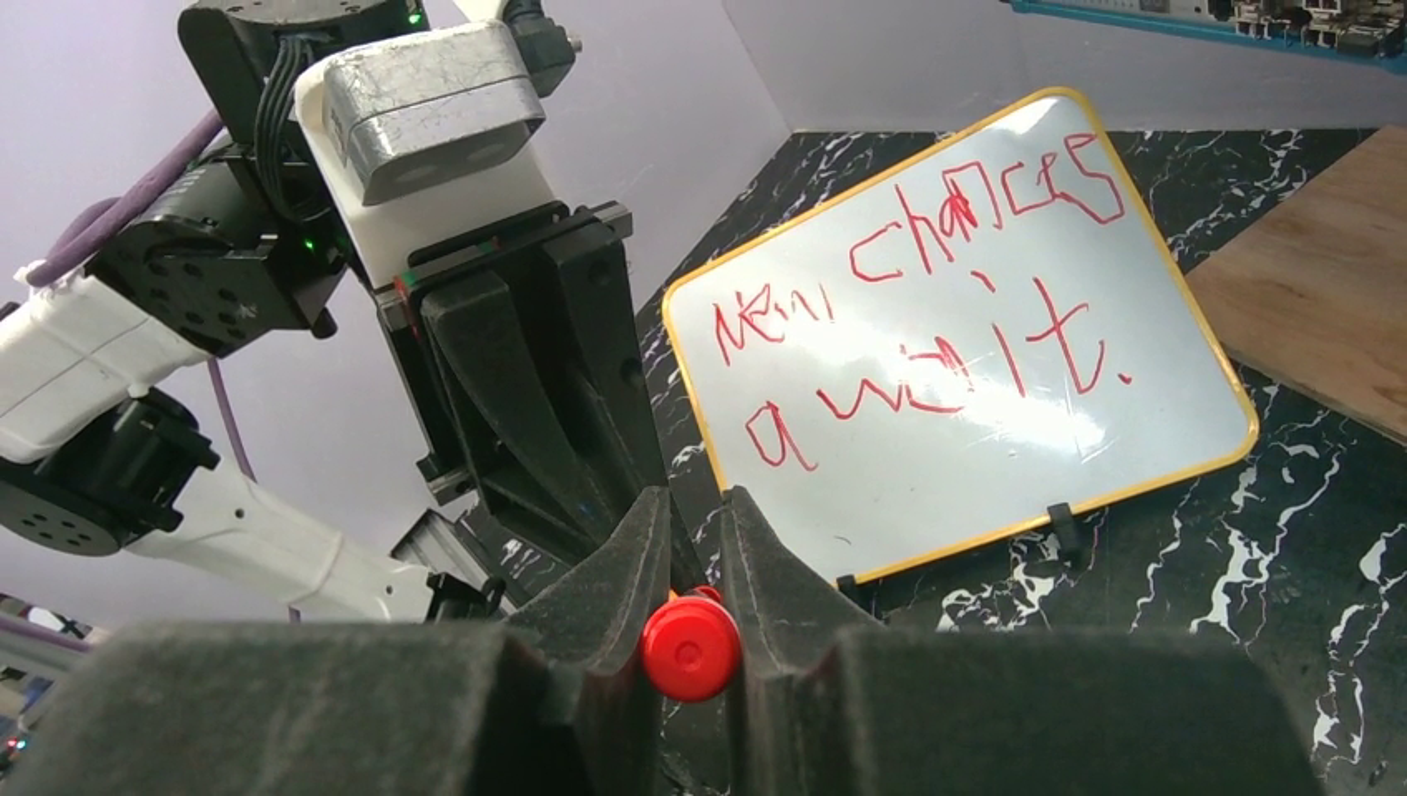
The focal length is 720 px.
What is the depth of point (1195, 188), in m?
0.610
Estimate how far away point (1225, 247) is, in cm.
54.4
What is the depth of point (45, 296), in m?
0.301
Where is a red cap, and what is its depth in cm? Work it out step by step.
Pixel: (691, 645)
Opposite edges: (691, 596), (691, 702)
Apparent size = 702 - 596 = 106 px
True size: about 1.2 cm
Distance from the camera = focal length * true size / apparent size = 720 * 1.2 / 106 = 8.2 cm
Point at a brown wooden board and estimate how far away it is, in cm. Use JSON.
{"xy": [1301, 286], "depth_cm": 49.6}
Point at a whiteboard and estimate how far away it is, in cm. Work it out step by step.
Pixel: (954, 368)
Opposite edges: (853, 190), (1029, 528)
Apparent size = sqrt((1029 - 853)^2 + (528 - 190)^2) = 381 px
True size: about 27.6 cm
Distance from the camera = focal length * true size / apparent size = 720 * 27.6 / 381 = 52.2 cm
